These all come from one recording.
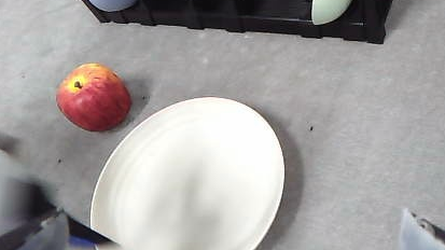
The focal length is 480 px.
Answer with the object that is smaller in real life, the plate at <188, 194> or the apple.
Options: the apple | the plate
the apple
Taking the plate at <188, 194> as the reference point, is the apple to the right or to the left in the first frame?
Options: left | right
left
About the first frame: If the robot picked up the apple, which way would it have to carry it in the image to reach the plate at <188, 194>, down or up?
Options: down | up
down
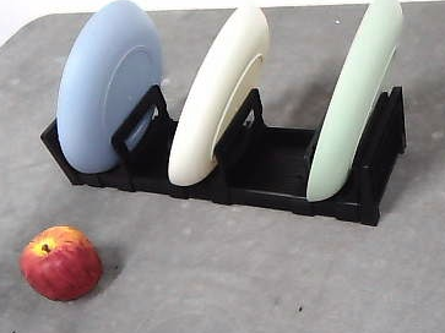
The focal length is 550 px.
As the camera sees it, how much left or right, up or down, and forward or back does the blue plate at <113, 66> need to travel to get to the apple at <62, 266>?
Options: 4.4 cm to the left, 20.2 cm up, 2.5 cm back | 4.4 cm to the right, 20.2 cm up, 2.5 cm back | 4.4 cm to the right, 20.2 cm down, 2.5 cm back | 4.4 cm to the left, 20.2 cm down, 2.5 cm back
4.4 cm to the left, 20.2 cm down, 2.5 cm back
